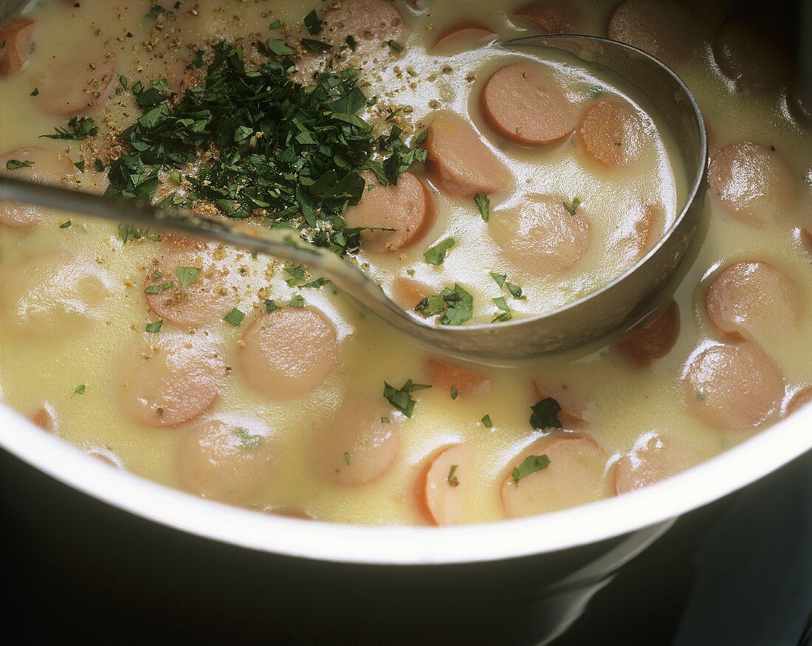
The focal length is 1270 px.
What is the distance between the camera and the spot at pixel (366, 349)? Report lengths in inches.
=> 12.2 inches, roughly.
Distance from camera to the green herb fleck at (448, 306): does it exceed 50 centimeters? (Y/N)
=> N.
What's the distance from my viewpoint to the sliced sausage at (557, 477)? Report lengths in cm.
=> It's about 29.6 centimeters away.
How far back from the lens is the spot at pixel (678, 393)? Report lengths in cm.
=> 30.7 centimeters from the camera.
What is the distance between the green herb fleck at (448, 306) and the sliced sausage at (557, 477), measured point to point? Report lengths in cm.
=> It comes to 5.0 centimeters.
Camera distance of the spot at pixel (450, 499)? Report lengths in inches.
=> Looks like 11.6 inches.
